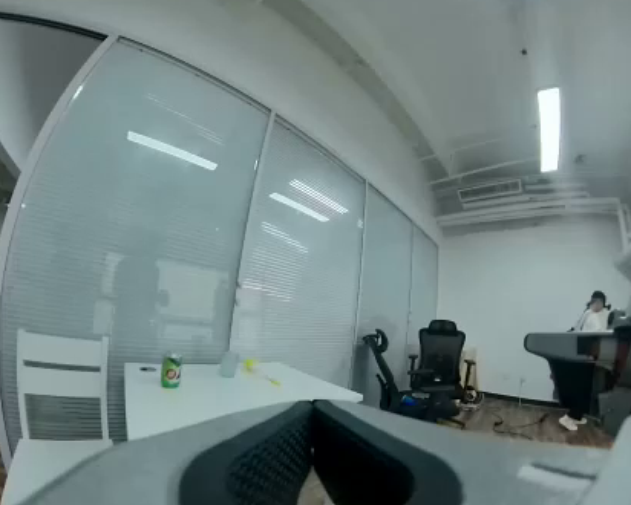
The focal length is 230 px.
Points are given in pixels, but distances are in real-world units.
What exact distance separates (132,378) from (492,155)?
4361 millimetres

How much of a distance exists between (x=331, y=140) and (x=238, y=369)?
1.905m

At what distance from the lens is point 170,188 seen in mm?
1050

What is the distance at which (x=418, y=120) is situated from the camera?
2584 mm

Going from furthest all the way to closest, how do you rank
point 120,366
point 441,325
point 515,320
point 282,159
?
point 515,320
point 441,325
point 282,159
point 120,366

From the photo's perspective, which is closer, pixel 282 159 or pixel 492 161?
pixel 282 159

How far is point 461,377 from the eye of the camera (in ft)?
7.158

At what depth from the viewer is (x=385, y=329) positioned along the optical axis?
221.5 cm

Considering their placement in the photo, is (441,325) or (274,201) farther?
(441,325)

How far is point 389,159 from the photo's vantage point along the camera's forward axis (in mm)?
2684

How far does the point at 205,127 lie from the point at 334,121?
1.251 meters

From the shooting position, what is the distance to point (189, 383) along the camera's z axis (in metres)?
0.688

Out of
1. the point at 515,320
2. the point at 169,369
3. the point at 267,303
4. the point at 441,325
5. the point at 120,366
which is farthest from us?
the point at 515,320

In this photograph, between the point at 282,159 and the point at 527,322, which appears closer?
the point at 282,159

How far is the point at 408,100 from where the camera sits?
235.6 centimetres

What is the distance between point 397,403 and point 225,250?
1.610 m

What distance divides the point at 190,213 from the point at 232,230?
0.792 feet

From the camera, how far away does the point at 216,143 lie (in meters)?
1.246

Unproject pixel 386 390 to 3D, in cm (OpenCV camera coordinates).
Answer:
(56.7, 107.4, 155.5)

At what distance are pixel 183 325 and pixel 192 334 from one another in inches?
2.63

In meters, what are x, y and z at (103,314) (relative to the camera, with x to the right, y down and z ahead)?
(-0.920, 0.234, 0.762)

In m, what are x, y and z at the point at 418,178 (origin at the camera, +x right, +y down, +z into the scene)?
(1.540, -1.150, 3.301)

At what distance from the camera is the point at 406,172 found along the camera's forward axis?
9.807 feet
